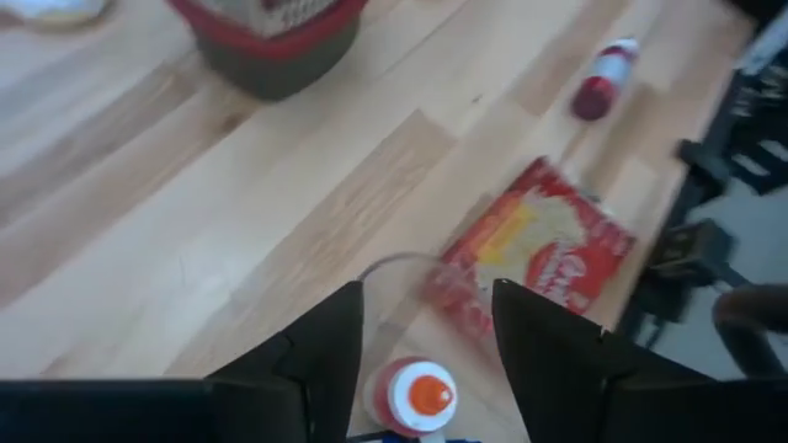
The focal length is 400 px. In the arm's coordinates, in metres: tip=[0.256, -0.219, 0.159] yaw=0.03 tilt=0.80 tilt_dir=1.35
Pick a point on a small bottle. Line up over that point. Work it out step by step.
Small bottle: pixel (416, 396)
Spot straight below the gripper: (348, 359)
Offset right in the picture ≈ 0.015 m
Offset up in the picture ≈ -0.024 m
Picture right, in the arm's axes = (cos(yaw), sin(yaw)) = (cos(0.03), sin(0.03)) = (1.000, 0.030)
Picture up, in the arm's axes = (-sin(yaw), cos(yaw)) = (-0.030, 1.000)
Move = offset right × picture right + offset up × picture up = 0.015 × (1.000, 0.030) + (-0.024) × (-0.030, 1.000) = (0.016, -0.024) m
Target = tip + move = (0.256, -0.219) + (0.016, -0.024) = (0.272, -0.243) m
Distance to move = √(0.016² + (-0.024)²) = 0.029 m
Already lined up (within 0.02 m)? 0.029 ≥ 0.02, so no
